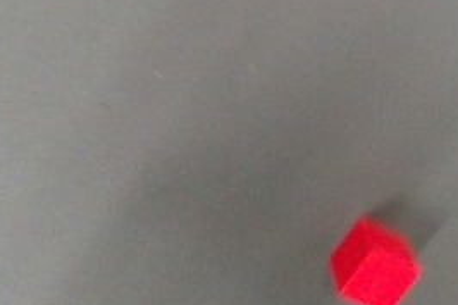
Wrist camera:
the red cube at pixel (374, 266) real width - 45 millimeters.
